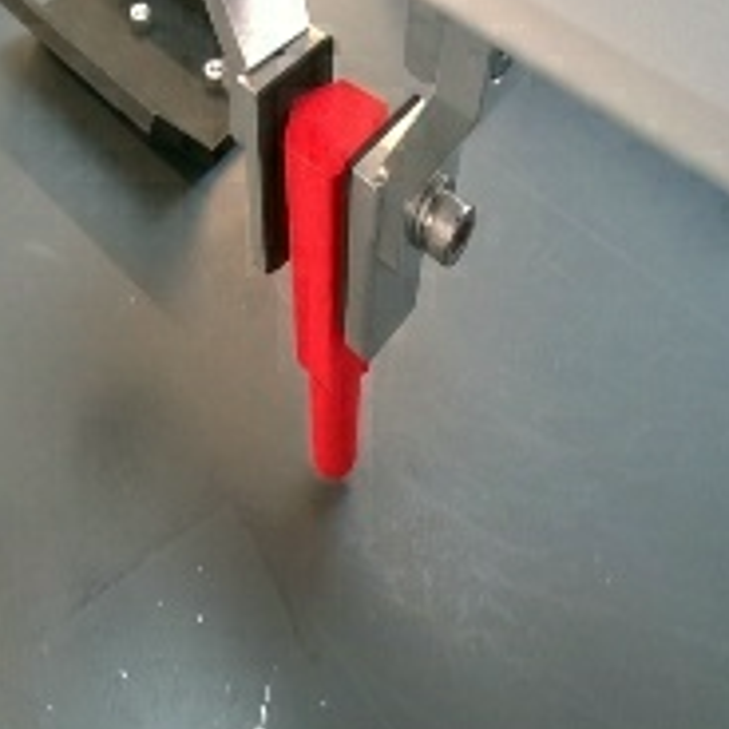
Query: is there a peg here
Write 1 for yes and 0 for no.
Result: 1
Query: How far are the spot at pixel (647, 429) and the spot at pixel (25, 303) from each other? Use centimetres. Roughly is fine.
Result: 24
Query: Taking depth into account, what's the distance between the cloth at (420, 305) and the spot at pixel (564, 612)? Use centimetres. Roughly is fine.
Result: Not found
